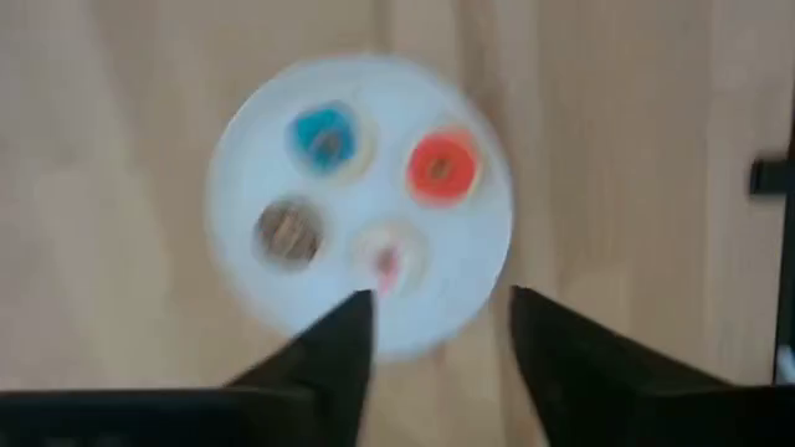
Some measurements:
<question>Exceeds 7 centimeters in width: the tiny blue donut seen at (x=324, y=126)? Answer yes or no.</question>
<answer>no</answer>
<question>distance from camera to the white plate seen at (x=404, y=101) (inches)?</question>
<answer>9.6 inches</answer>
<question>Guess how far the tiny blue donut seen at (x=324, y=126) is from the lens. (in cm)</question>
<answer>25.3 centimeters</answer>
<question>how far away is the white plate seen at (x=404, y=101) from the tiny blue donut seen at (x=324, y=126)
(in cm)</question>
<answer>5.2 centimeters</answer>
